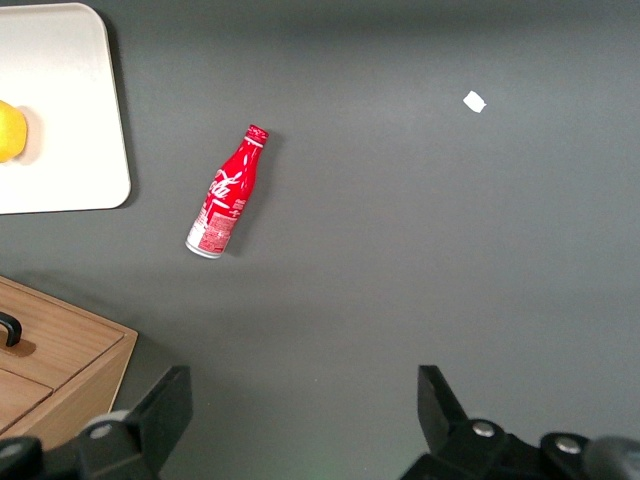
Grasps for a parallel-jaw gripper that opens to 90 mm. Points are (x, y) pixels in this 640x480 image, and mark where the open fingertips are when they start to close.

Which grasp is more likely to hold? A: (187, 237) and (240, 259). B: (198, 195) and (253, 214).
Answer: B

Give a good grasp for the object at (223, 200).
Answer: [[209, 179], [255, 203]]

